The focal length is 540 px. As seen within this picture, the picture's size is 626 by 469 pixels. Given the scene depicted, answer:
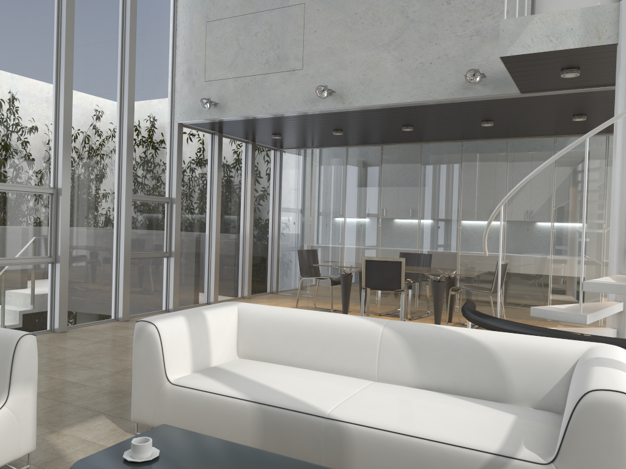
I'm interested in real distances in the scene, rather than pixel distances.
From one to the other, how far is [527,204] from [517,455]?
6.41 metres

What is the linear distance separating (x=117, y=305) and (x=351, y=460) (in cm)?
512

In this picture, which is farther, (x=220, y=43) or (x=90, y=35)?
(x=220, y=43)

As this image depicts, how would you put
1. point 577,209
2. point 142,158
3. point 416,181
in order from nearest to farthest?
point 142,158 < point 577,209 < point 416,181

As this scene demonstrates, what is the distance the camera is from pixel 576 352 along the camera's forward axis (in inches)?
110

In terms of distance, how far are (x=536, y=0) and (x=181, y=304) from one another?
5957 mm

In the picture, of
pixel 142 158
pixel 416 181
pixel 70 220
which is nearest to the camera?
pixel 70 220

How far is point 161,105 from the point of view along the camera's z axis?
7.50 meters

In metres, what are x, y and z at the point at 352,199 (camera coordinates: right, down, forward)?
(0.68, -0.60, 9.39)

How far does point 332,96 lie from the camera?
649 cm

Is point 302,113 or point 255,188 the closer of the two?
point 302,113

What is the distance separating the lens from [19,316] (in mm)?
5777

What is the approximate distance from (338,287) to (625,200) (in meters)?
6.01

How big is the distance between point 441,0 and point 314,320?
415 cm

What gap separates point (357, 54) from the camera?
20.8 feet

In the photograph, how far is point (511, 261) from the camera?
8164 mm

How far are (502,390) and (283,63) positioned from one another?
513 centimetres

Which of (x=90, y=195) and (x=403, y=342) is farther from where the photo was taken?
(x=90, y=195)

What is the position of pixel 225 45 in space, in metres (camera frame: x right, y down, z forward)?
(-1.17, -2.53, 7.25)

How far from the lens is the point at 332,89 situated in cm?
649

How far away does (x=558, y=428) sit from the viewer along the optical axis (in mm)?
2532

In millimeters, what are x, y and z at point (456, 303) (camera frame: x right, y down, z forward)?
(2248, 1078, 8501)

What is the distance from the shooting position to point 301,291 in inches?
387
